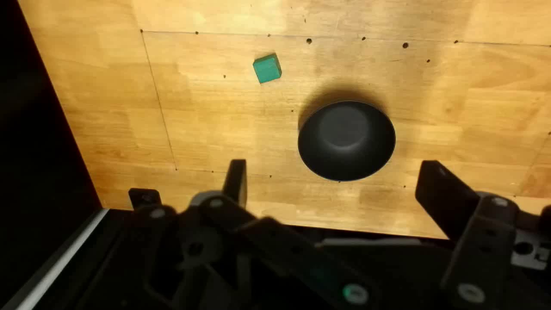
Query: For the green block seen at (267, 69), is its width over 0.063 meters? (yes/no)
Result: No.
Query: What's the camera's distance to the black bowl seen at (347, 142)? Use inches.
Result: 20.4 inches.
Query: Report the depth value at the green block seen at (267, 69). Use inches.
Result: 17.6 inches.
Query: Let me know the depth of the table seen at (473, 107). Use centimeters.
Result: 46.7 centimeters.
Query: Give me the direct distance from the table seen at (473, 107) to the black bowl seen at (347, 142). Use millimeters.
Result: 189 millimeters.
